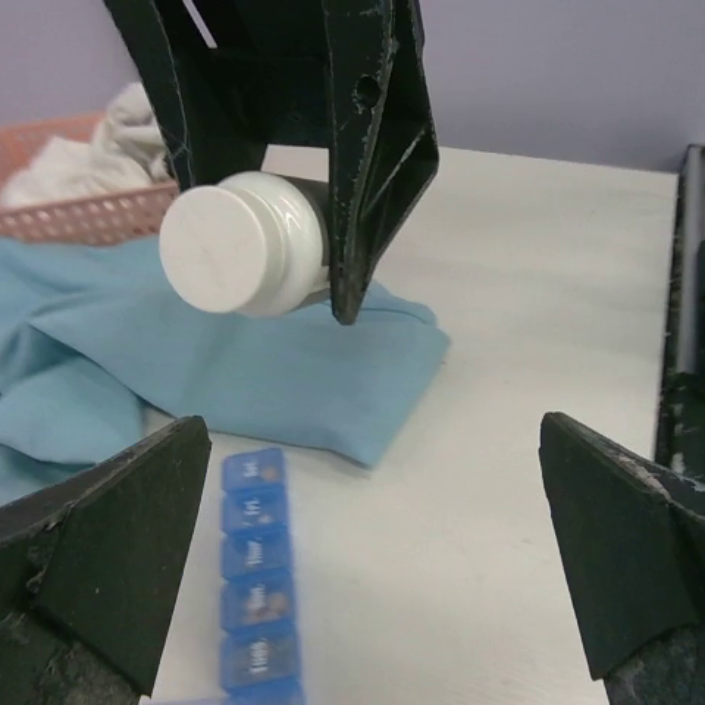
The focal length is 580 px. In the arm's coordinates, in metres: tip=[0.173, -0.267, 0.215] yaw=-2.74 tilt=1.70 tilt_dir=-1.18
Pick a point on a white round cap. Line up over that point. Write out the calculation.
White round cap: at (219, 235)
Where the gripper would land: (415, 681)
Error right in the picture ≈ -0.043 m
Error up in the picture ≈ 0.054 m
Picture right, in the arm's axes = (cos(yaw), sin(yaw)) = (cos(-2.74), sin(-2.74)) = (-0.920, -0.391)
Picture up, in the arm's axes = (-sin(yaw), cos(yaw)) = (0.391, -0.920)
Move = error right · picture right + error up · picture up = -0.043 · (-0.920, -0.391) + 0.054 · (0.391, -0.920) = (0.061, -0.033) m
Goal = tip + move = (0.173, -0.267) + (0.061, -0.033) = (0.234, -0.300) m
Distance to move = √(0.061² + (-0.033)²) = 0.069 m
Lined up before the move (within 0.02 m)? 0.069 ≥ 0.02, so no
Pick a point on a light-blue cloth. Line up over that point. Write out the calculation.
Light-blue cloth: at (37, 345)
Where the gripper would land: (415, 681)
Error right in the picture ≈ -0.251 m
Error up in the picture ≈ 0.201 m
Picture right, in the arm's axes = (cos(yaw), sin(yaw)) = (cos(-2.74), sin(-2.74)) = (-0.920, -0.391)
Picture up, in the arm's axes = (-sin(yaw), cos(yaw)) = (0.391, -0.920)
Move = error right · picture right + error up · picture up = -0.251 · (-0.920, -0.391) + 0.201 · (0.391, -0.920) = (0.310, -0.087) m
Goal = tip + move = (0.173, -0.267) + (0.310, -0.087) = (0.483, -0.354) m
Distance to move = √(0.310² + (-0.087)²) = 0.322 m
Lined up before the move (within 0.02 m)? 0.322 ≥ 0.02, so no
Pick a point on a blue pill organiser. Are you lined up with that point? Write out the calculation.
Blue pill organiser: at (259, 674)
Where the gripper would land: (415, 681)
Error right in the picture ≈ -0.075 m
Error up in the picture ≈ -0.001 m
Picture right, in the arm's axes = (cos(yaw), sin(yaw)) = (cos(-2.74), sin(-2.74)) = (-0.920, -0.391)
Picture up, in the arm's axes = (-sin(yaw), cos(yaw)) = (0.391, -0.920)
Move = error right · picture right + error up · picture up = -0.075 · (-0.920, -0.391) + (-0.001) · (0.391, -0.920) = (0.069, 0.030) m
Goal = tip + move = (0.173, -0.267) + (0.069, 0.030) = (0.242, -0.237) m
Distance to move = √(0.069² + 0.030²) = 0.075 m
Lined up (within 0.02 m)? 0.075 ≥ 0.02, so no
